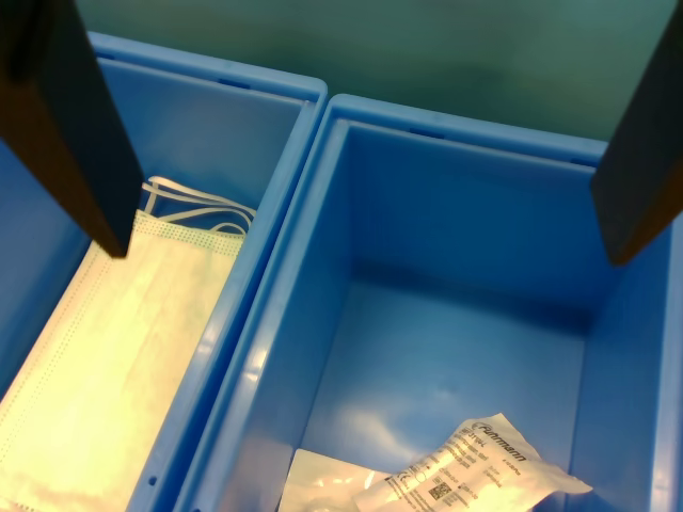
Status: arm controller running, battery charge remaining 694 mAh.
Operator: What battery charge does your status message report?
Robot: 694 mAh
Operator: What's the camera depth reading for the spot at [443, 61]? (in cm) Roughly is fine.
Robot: It's 36 cm away.
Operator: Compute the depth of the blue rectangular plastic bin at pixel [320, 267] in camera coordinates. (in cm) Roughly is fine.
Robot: That's 29 cm.
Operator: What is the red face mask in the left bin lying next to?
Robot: The face mask in the left bin is not red; it is a pale, whitish colour, and it lies next to the bin's side wall.
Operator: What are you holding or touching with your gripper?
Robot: I am not holding anything, and nothing appears to be touching my gripper.
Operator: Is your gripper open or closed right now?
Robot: My gripper is open.
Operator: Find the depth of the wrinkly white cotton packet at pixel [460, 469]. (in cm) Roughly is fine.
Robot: That's 29 cm.
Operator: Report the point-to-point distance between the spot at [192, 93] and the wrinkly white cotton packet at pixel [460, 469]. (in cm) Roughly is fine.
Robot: About 21 cm.
